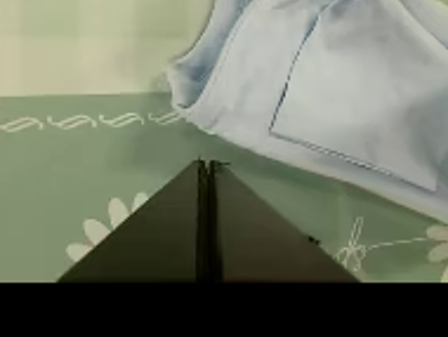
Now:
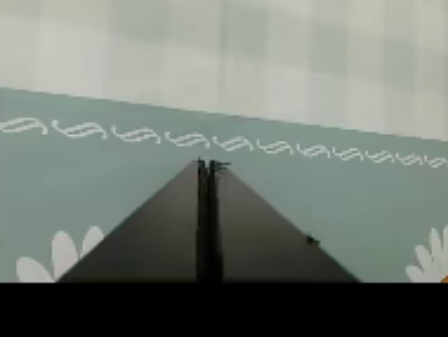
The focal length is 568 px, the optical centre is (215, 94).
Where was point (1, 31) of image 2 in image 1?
[46, 55]
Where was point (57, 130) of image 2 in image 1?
[100, 126]
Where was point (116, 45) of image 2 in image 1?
[140, 50]
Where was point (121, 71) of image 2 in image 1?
[147, 71]
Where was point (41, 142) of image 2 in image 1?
[89, 137]
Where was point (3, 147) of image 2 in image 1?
[60, 144]
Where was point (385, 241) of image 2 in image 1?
[405, 183]
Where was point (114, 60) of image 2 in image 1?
[139, 62]
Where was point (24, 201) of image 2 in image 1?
[82, 183]
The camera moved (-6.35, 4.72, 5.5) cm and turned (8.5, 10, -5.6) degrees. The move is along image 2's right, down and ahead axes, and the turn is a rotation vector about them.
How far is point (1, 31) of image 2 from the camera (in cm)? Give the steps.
Match in image 1: (46, 55)
Lens distortion: small
Corrected for the turn = (46, 55) rotated by (-8.5, -10, 5.6) degrees = (-68, 117)
Disparity in y = 117 − 31 = 86 px
Pixels from centre = 117 − 94 = 23 px
Depth = (focal length × move down − pixels from centre × move ahead) ÷ disparity = (568 × 4.72 − 23 × 5.5) ÷ 86 = (2680.96 − 126.5) ÷ 86 = 2554.46 ÷ 86 = 29.7 cm
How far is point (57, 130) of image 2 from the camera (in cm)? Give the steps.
Match in image 1: (100, 126)
Lens distortion: small
Corrected for the turn = (100, 126) rotated by (-8.5, -10, 5.6) degrees = (-19, 199)
Disparity in x = -19 − 57 = -76 px
Pixels from centre = -19 − 215 = -234 px
Depth = (focal length × move right − pixels from centre × move ahead) ÷ disparity = (568 × (-6.35) − (-234) × 5.5) ÷ (-76) = (-3606.8 − (-1287)) ÷ (-76) = -2319.8 ÷ (-76) = 30.5 cm
